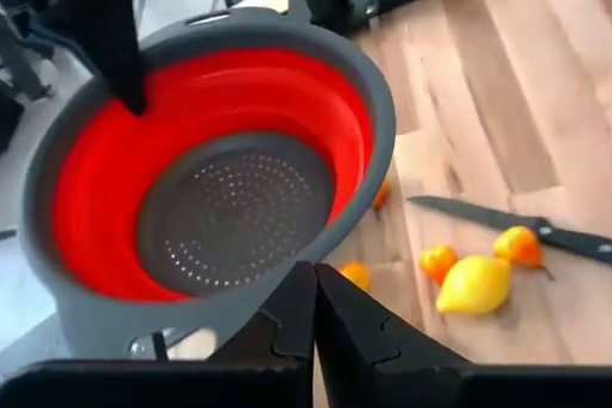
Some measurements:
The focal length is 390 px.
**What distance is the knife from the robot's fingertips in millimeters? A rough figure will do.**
294

